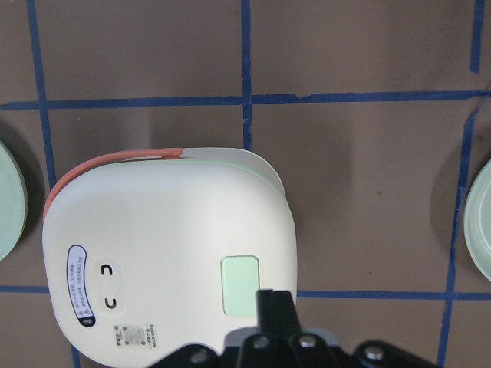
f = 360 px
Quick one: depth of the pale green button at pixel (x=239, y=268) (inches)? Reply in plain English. Looking through the camera, the pale green button at pixel (x=239, y=268) is about 9.4 in away.
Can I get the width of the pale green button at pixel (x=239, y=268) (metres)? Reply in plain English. In reality, the pale green button at pixel (x=239, y=268) is 0.025 m wide.
